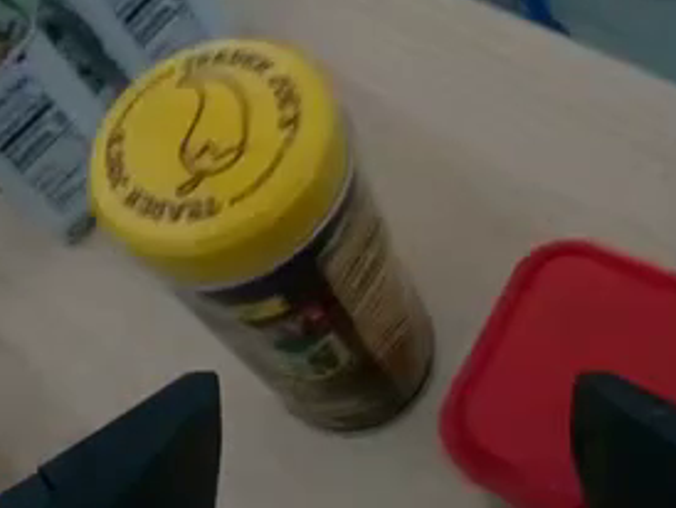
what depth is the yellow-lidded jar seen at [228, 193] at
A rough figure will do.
14 cm
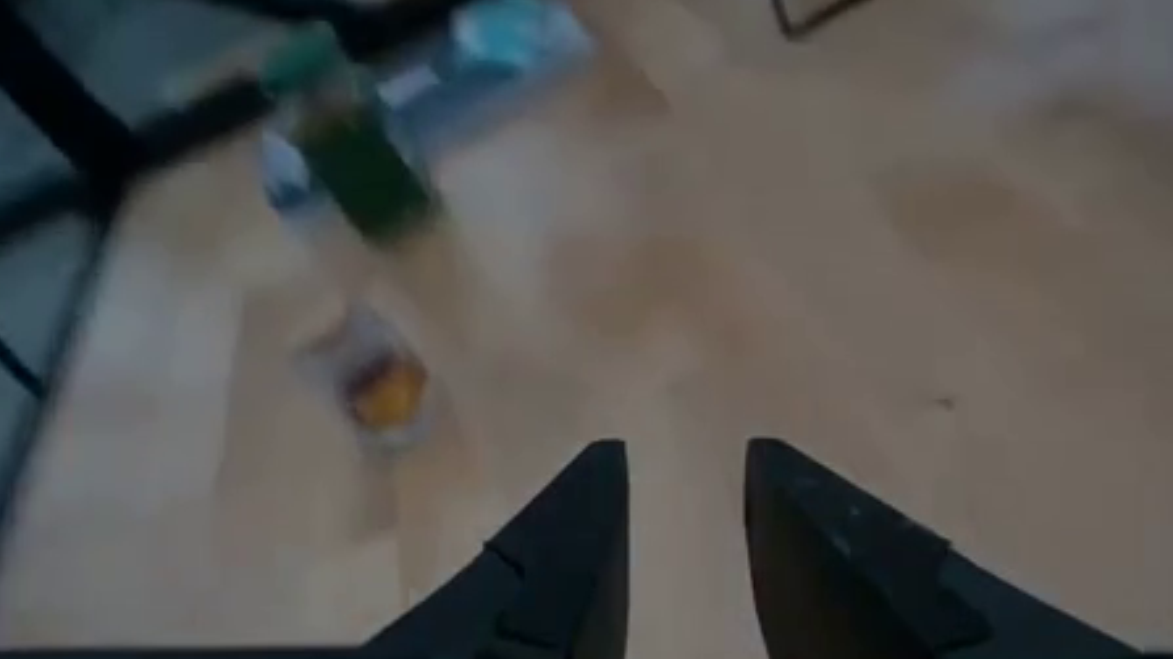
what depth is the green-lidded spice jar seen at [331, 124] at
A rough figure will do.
40 cm
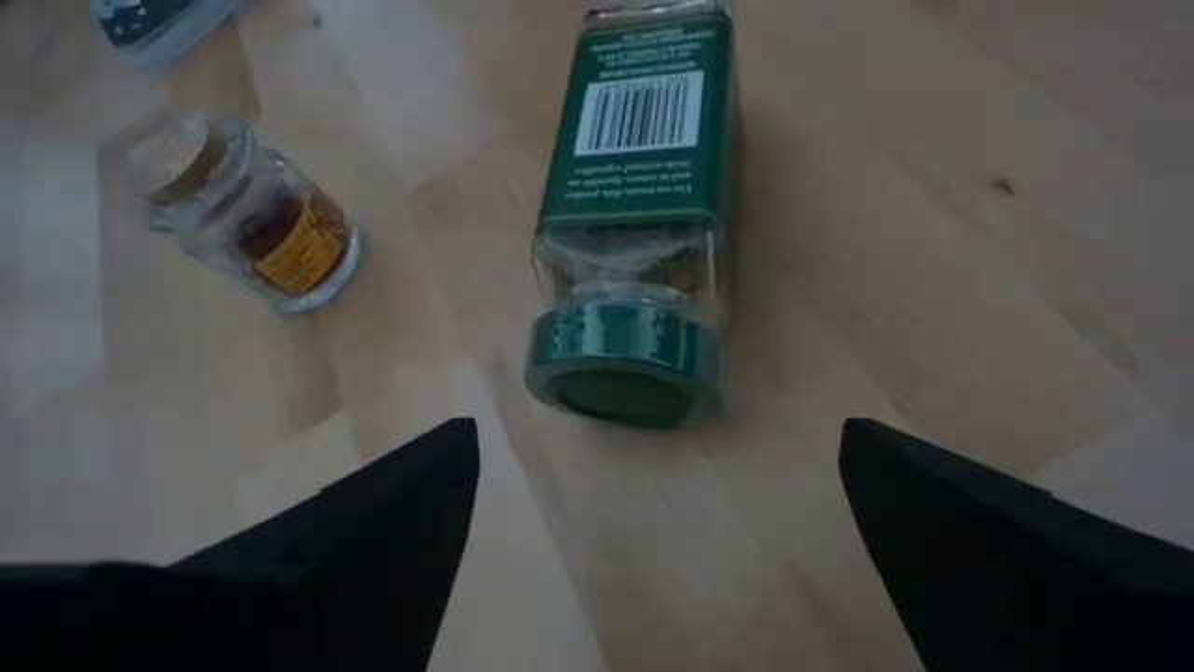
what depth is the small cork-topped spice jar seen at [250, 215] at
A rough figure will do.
17 cm
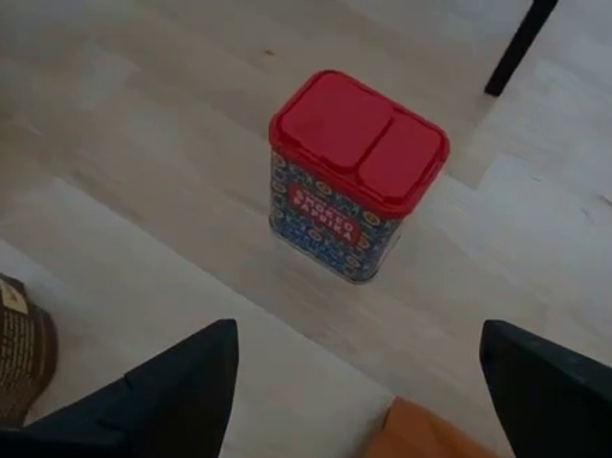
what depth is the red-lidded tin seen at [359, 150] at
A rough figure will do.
18 cm
